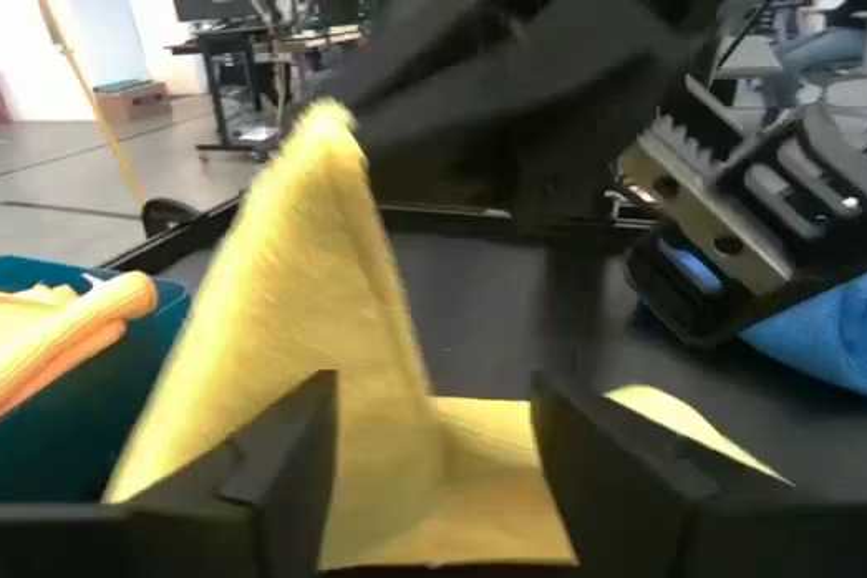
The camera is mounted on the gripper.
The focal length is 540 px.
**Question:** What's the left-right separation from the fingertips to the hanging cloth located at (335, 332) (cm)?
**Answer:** Left by 2.1 centimeters

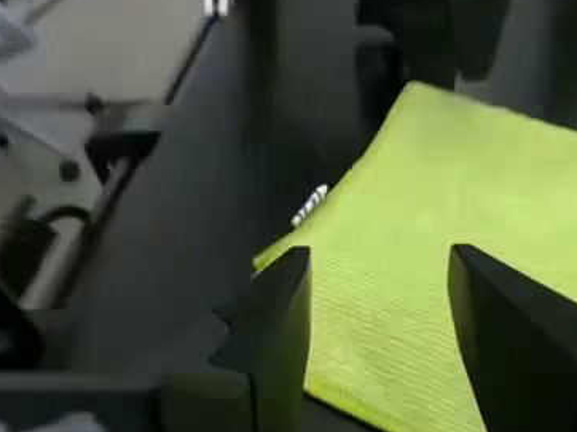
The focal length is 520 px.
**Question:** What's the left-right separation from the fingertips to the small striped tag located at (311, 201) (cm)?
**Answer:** Left by 1.9 centimeters

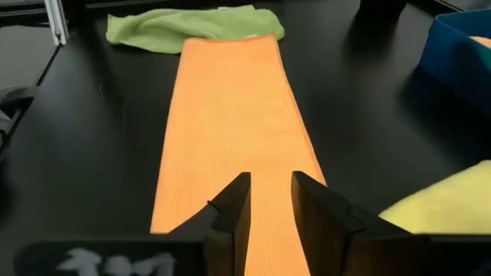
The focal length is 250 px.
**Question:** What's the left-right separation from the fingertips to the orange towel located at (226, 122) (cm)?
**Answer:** Left by 3.4 centimeters

